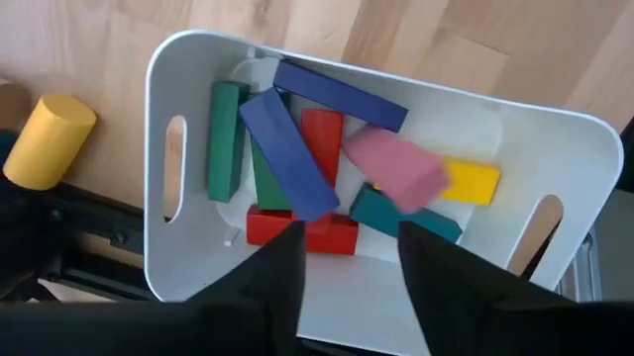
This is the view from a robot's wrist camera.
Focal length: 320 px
> If a scanner read this picture from top to bottom, which of the pink block at [390, 156] or the green block at [230, 92] would get scanned first?
A) the green block
B) the pink block
A) the green block
> If the pink block at [390, 156] started tipping sideways toward the green block at [230, 92], which side of the pink block at [390, 156], left or right as the camera sees it, would need a brace?
A) right
B) left
B) left
> Would pushing the green block at [230, 92] toward the pink block at [390, 156] send it rightward in this image?
A) no
B) yes
B) yes
